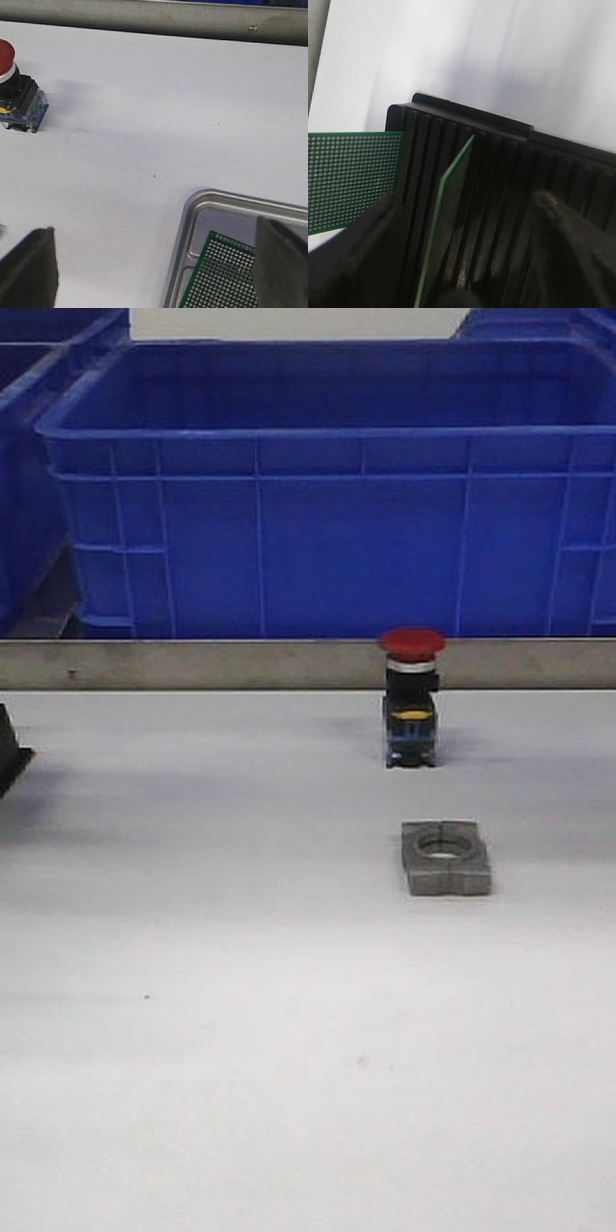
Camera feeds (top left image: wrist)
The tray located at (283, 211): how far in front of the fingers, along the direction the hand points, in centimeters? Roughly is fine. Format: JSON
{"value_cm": 15}
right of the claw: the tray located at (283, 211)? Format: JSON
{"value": true}
